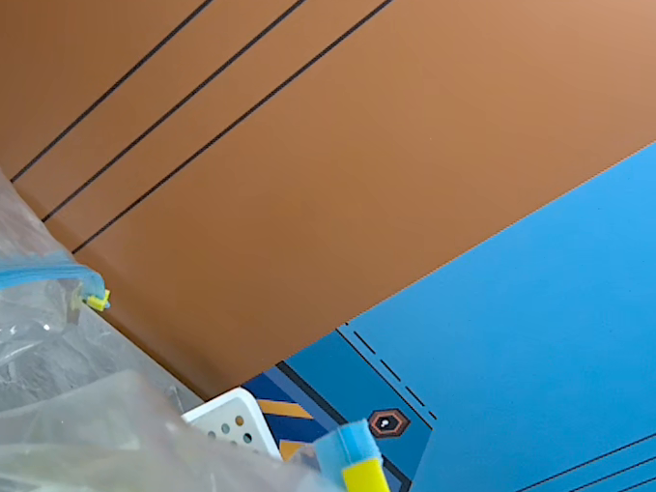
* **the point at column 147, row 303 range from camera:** 23.2 in
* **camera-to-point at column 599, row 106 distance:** 19.1 in
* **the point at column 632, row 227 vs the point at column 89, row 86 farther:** The point at column 632, row 227
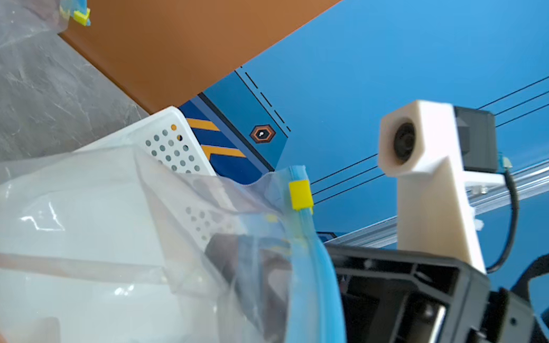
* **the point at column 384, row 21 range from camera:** 20.6 in
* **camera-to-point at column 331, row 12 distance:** 19.8 in
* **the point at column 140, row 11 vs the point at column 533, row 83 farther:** The point at column 533, row 83
